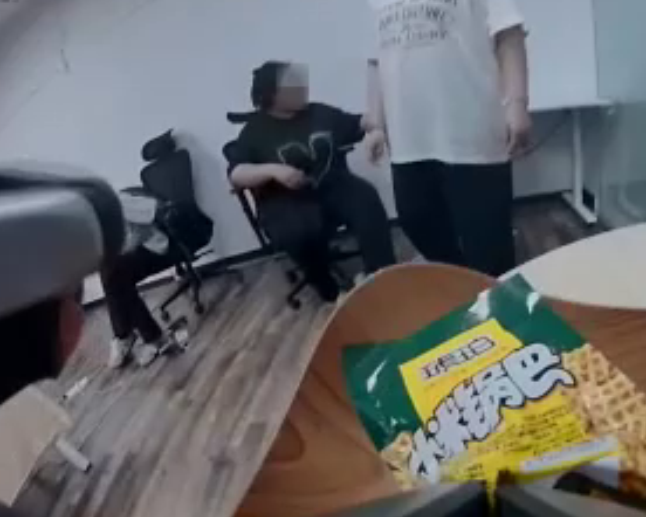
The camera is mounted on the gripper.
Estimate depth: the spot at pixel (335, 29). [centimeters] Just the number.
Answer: 211.3
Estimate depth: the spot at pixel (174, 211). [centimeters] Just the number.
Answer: 253.1
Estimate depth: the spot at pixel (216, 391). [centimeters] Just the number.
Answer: 173.6
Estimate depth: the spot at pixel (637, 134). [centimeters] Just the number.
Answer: 116.6
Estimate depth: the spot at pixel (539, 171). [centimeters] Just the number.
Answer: 196.6
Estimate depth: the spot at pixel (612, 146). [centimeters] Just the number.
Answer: 145.8
